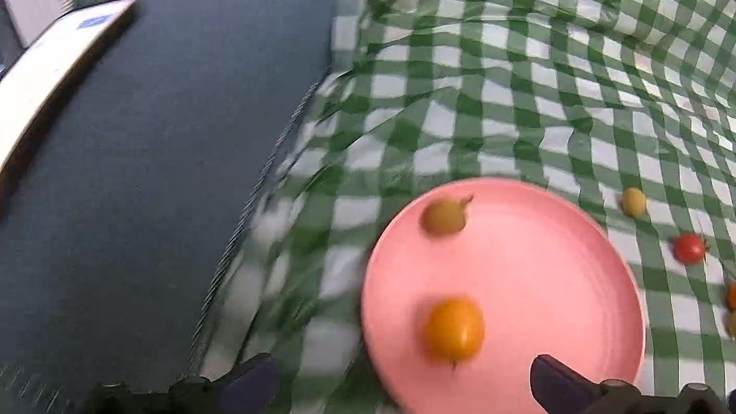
**So to get the yellow-green fruit at (443,215) to the checked cloth at (520,72), are we moving it closer to the camera or farther from the camera?**
Farther.

**if the fingers only open to 0.05 m, is the yellow-green fruit at (443,215) narrow enough for them?**
Yes.

**In the image, to move the orange fruit at (454,330) to the checked cloth at (520,72), is the direction down or up?**
Up.

**As seen in the frame, should the yellow-green fruit at (443,215) be carried up or down to reach the checked cloth at (520,72)?**
Up.

**If someone slid the pink plate at (520,280) over to the yellow-green fruit at (443,215), would it travel up or down in the frame?**
Up.

